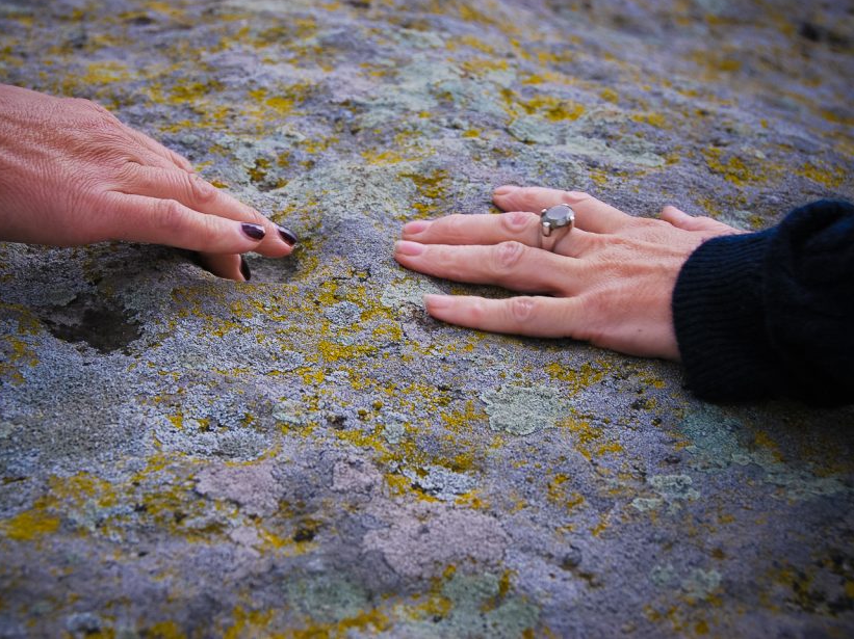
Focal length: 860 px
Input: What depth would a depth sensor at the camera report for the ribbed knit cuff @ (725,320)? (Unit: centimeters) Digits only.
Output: 45
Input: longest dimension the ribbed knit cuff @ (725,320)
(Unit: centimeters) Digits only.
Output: 8
